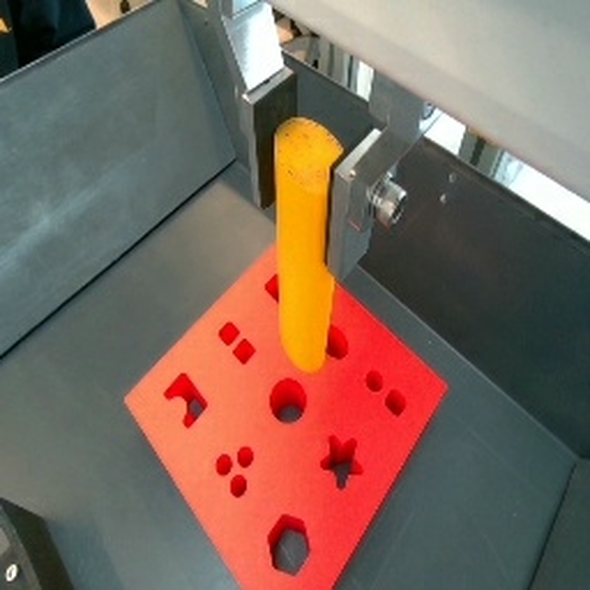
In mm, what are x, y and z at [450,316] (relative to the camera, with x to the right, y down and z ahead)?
(190, 19, 420)

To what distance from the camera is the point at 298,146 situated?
13.4cm

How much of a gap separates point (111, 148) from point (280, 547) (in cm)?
44.1

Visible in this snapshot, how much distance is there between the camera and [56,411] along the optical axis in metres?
0.407

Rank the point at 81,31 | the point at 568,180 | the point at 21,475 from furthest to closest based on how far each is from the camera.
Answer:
the point at 81,31, the point at 21,475, the point at 568,180

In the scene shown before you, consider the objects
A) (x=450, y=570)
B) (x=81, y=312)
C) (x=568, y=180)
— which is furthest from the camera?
(x=81, y=312)

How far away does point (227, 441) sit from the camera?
33.6cm

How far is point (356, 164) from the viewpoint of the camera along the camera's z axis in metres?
0.113

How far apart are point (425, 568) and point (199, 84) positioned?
0.563 metres

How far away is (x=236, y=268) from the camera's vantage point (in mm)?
491

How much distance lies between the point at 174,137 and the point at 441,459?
1.582ft

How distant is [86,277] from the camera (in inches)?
18.90

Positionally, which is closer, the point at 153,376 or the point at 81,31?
the point at 153,376

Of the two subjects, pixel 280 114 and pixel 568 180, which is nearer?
pixel 568 180

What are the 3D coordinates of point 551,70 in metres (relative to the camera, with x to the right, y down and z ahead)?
(0.041, -0.026, 0.055)

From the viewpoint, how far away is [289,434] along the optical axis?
1.109 ft

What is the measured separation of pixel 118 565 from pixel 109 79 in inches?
18.10

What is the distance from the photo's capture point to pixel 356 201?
115 mm

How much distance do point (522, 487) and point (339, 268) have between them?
0.346m

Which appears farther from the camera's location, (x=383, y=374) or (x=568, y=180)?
(x=383, y=374)

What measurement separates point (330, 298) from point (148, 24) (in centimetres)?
51.9

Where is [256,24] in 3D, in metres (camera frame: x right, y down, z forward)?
(-0.011, -0.070, 0.123)

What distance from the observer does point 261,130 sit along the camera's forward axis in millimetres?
136
